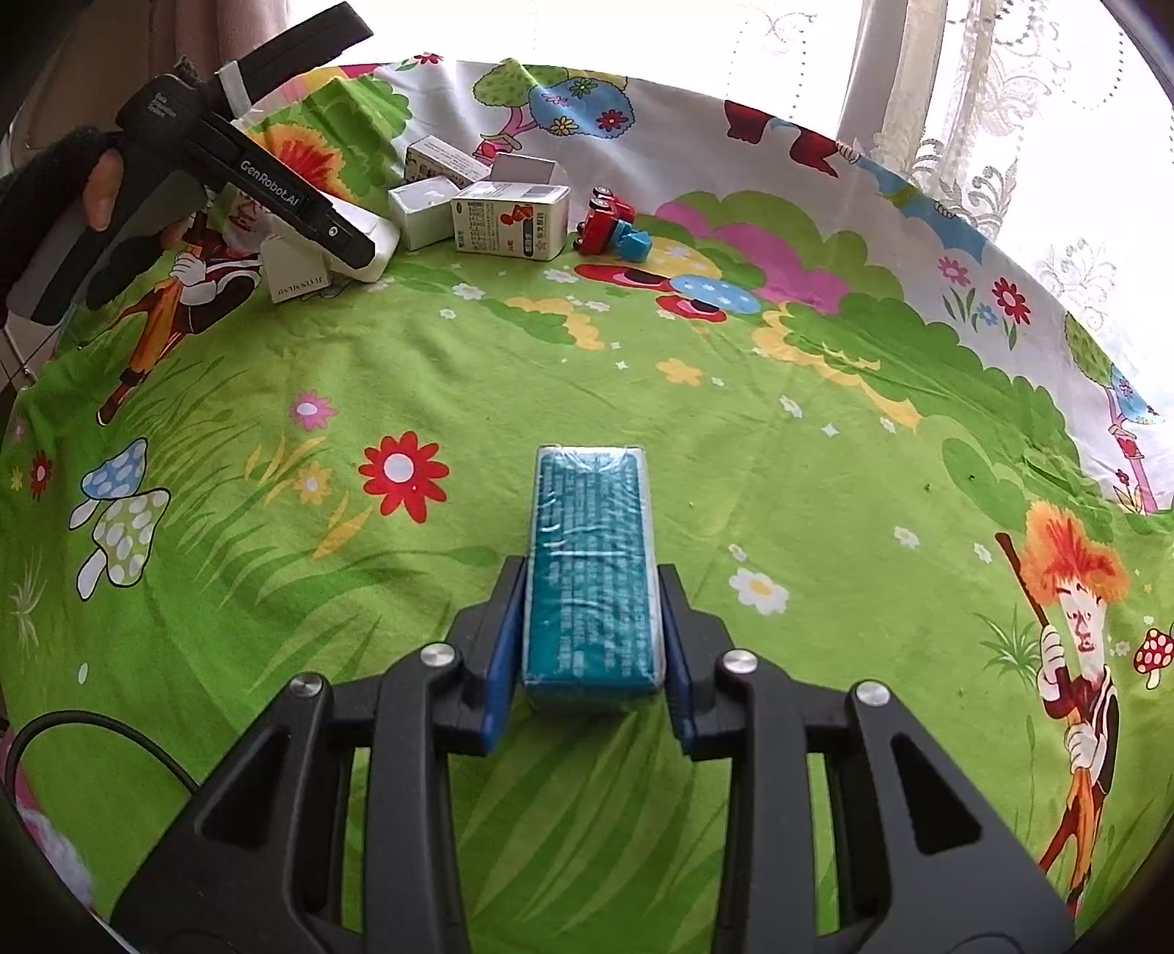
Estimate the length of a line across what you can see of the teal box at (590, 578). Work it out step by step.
True span ≈ 2.9 cm
Edges: (528, 578), (657, 579)
Span in the image = √((657 - 528)² + (579 - 578)²) = 129 px
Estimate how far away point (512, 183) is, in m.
0.26
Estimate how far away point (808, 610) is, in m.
0.13
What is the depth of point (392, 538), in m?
0.13
